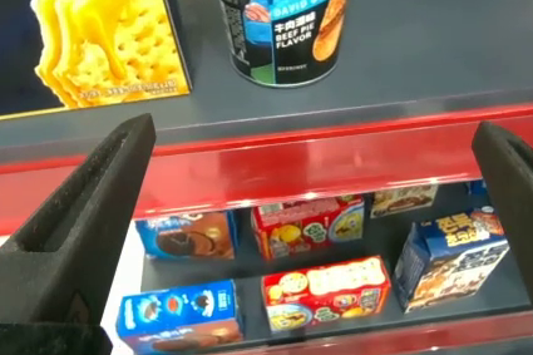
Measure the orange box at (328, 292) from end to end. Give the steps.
Real span ≈ 14.3 cm
Edges: (266, 304), (389, 282)
Span in the image = sqrt((389 - 266)^2 + (304 - 282)^2) = 125 px
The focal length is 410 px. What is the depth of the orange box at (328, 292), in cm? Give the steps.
Depth = focal length * real span / span in the image = 410 * 14.3 / 125 = 46.9 cm
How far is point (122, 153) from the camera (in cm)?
10.6
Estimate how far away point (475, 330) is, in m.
0.52
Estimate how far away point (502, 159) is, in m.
0.11
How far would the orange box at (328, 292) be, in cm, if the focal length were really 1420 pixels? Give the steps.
Depth = focal length * real span / span in the image = 1420 * 14.3 / 125 = 162.4 cm
